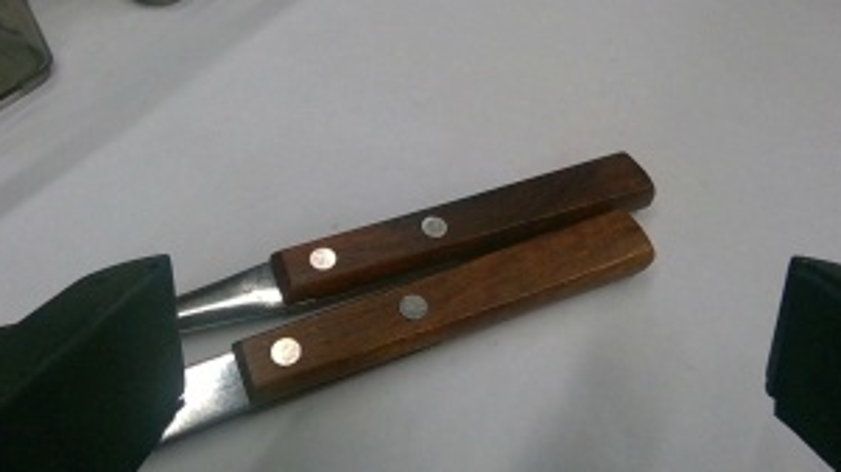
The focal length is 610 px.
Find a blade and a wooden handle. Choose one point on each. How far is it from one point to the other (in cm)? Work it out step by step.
Blade: at (244, 297), depth ~ 13.1 cm
Wooden handle: at (375, 328), depth ~ 12.7 cm
Offset in the image plane ~ 2.9 cm
Depth offset = 13.1 - 12.7 = 0.4 cm
Straight-line distance = sqrt(offset in the image plane**2 + depth offset**2) = sqrt(2.9**2 + 0.4**2) = 2.9 cm
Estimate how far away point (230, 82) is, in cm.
18.0
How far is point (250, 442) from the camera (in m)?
0.120
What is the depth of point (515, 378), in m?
0.135
